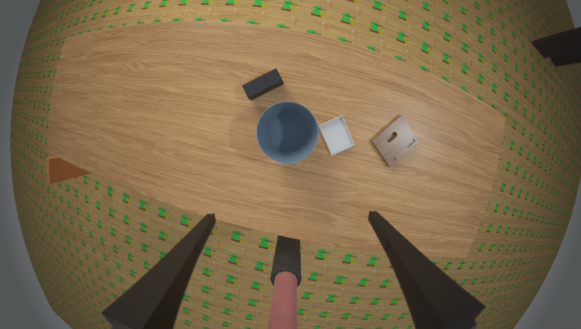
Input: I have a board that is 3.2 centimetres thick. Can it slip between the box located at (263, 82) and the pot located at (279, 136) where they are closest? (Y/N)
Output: Y
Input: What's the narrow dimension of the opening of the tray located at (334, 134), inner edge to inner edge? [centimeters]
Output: 5.9 centimetres
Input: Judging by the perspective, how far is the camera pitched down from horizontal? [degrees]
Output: 82°
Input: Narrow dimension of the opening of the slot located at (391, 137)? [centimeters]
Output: 1.5 centimetres
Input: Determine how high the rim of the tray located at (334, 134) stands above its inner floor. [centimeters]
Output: 0.8 centimetres
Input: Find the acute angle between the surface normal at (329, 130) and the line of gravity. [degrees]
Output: 0°
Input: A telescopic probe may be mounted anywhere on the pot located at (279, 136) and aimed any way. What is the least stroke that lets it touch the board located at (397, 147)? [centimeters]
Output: 15.2 centimetres
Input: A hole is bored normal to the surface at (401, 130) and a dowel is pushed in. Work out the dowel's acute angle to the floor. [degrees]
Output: 90°
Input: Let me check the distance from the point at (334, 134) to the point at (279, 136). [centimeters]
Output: 13.4 centimetres
